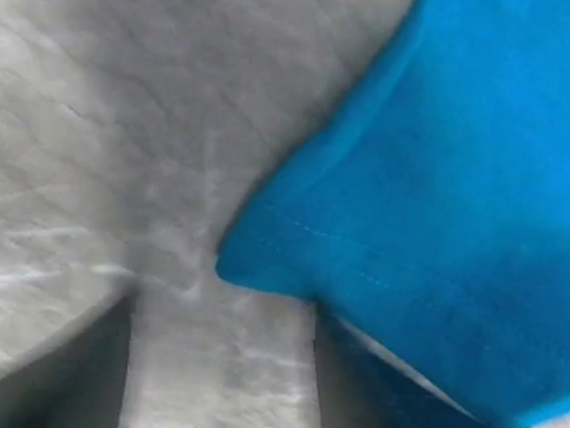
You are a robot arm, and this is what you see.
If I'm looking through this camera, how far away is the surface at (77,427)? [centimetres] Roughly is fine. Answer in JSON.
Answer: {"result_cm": 10}
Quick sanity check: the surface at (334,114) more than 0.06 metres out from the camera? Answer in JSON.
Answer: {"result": true}
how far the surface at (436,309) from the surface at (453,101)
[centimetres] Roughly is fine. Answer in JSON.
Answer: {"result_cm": 5}
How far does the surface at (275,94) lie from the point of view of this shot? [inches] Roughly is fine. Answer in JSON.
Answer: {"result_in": 5}
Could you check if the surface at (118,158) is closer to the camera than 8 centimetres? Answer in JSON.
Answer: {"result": false}
